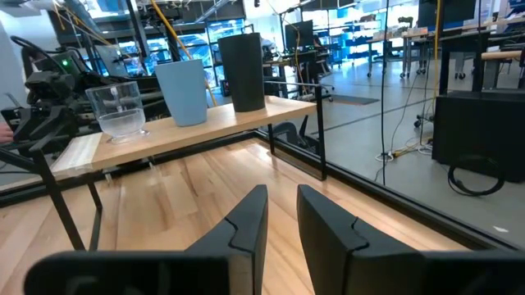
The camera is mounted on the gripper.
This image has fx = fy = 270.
### does the gripper need to shift right to line up with the larger black cylindrical cup at (239, 47)
no

### Vertically, in the gripper's view, how far is the blue cup at (181, 74) from the jaws' center line, in mm? Count down as positive.
-20

### Do we move right or left to line up with the blue cup at (181, 74)?
left

### what's the forward distance to the larger black cylindrical cup at (239, 47) from the fingertips along the gripper's pointing direction
Give it in mm.
384

### How far does the TCP still need to travel forward to reach the level of the blue cup at (181, 74), in mm?
329

